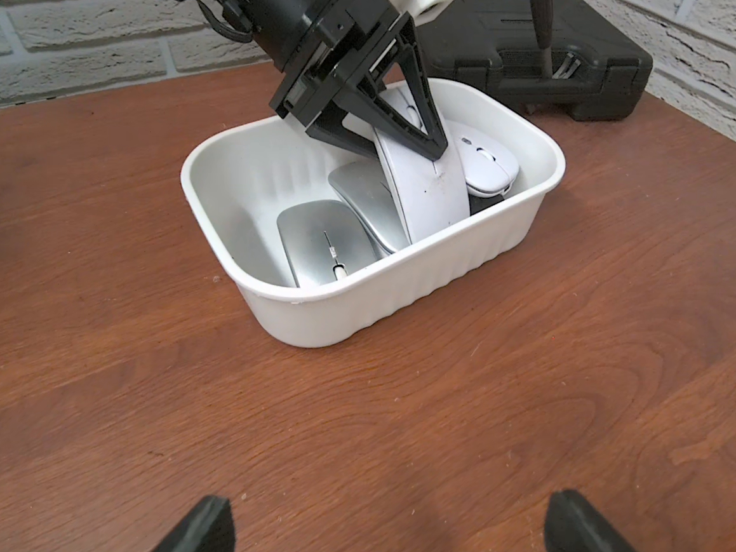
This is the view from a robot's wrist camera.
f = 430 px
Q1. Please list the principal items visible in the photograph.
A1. Computer mice, white container, black robotic gripper, black case, wooden surface, brick-patterned wall

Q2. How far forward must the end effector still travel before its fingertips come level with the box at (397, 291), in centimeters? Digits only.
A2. 16.3

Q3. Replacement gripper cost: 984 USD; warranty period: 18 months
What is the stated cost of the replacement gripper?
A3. The stated cost of the replacement gripper is 984 USD.

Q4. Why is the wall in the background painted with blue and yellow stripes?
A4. The wall is not striped; it has a pale brick pattern.

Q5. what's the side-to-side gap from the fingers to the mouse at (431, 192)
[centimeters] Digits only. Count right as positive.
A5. 2.4

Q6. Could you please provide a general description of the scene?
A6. A black robotic gripper is holding a white computer mouse at a white plastic container, in which other white and silver mice are lying. The container stands on a reddish-brown wood-grain surface. Behind it are a black case and a pale wall with a brick pattern.

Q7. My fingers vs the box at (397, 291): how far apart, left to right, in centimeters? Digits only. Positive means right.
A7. 0.1

